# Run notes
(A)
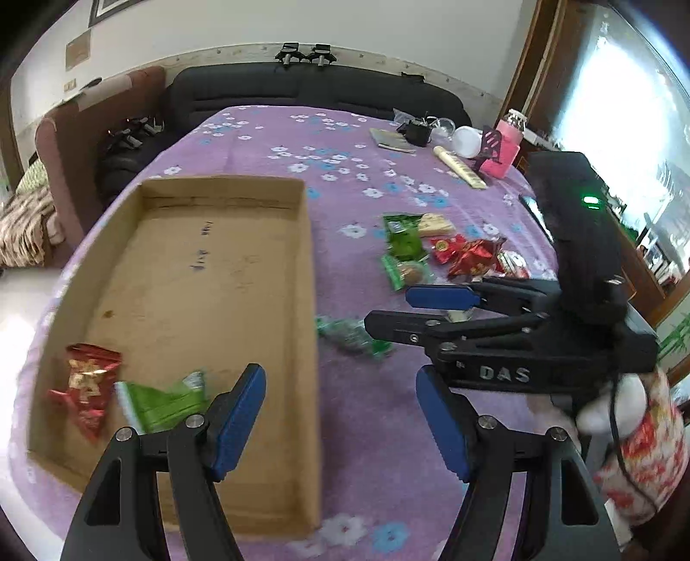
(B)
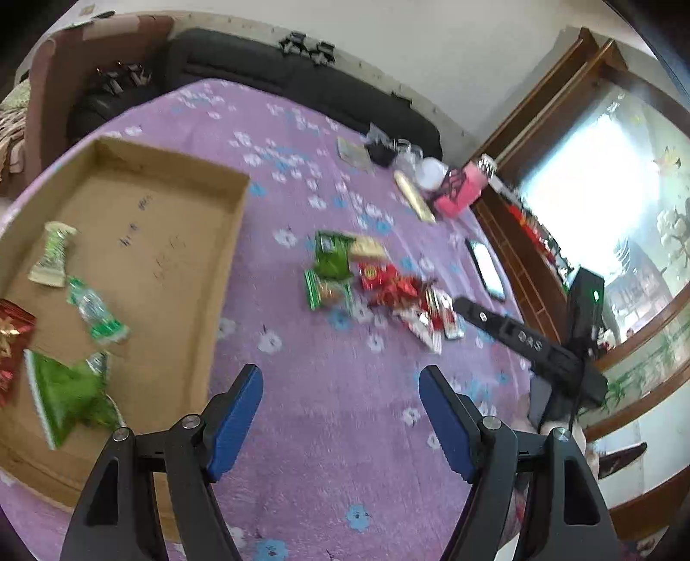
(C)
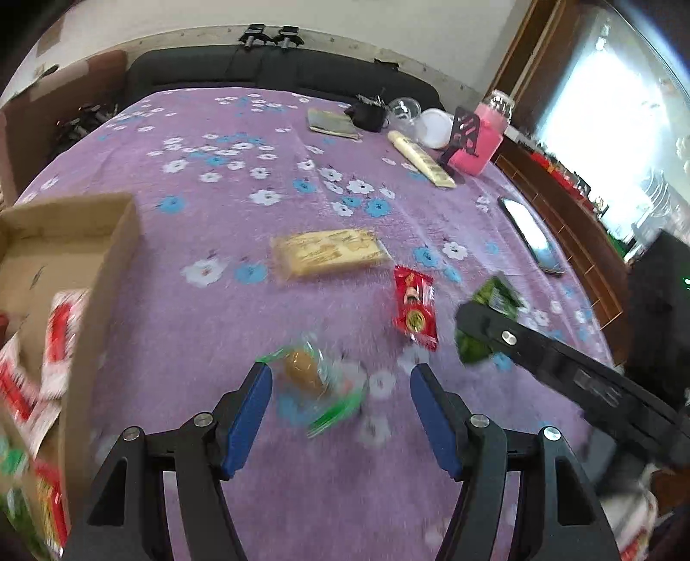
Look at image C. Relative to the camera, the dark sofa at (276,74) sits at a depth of 90.5 cm.
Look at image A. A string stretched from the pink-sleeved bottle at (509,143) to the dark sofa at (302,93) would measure 114.6 cm.
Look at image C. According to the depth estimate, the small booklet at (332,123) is 36.9 cm from the camera.
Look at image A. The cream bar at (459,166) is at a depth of 44.9 cm.
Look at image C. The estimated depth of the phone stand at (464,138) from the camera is 34.6 cm.
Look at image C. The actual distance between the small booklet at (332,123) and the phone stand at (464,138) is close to 22.0 cm.
